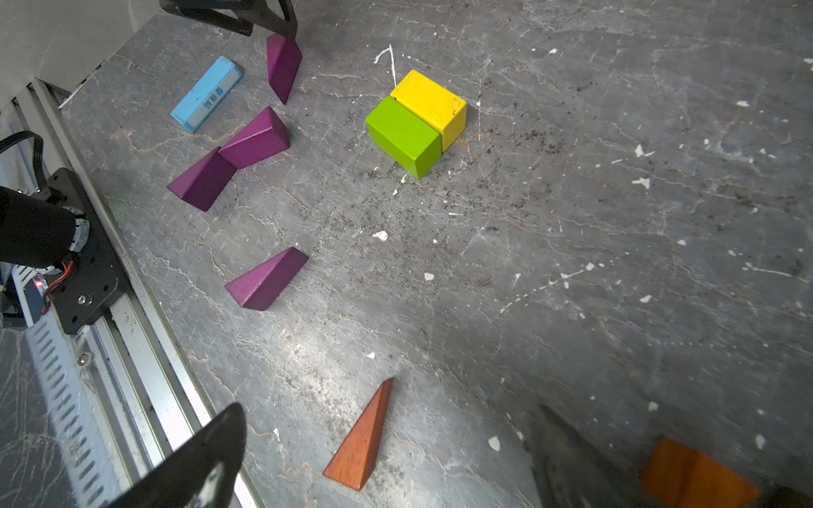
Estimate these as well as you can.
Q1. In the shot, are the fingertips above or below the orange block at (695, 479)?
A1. Above

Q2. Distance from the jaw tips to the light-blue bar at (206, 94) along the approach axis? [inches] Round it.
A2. 11 inches

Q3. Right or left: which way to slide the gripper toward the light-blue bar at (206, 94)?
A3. Left

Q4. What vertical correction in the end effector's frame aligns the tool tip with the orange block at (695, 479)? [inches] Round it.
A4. Down 3 inches

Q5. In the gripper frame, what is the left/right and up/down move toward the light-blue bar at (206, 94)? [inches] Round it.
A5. Left 8 inches and up 4 inches

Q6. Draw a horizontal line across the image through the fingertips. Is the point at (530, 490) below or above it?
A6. Below

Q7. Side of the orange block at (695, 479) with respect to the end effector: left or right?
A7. Right

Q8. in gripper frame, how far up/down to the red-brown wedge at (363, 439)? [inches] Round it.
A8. Down 3 inches

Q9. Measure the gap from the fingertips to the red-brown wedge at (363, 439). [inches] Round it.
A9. 4 inches

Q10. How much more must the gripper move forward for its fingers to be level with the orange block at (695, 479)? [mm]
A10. 17 millimetres

